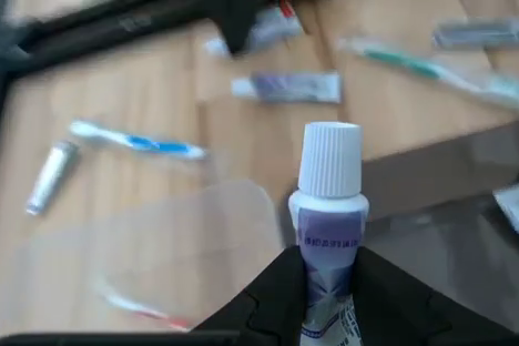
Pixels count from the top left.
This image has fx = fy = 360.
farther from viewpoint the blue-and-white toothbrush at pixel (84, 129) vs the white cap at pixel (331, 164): blue-and-white toothbrush
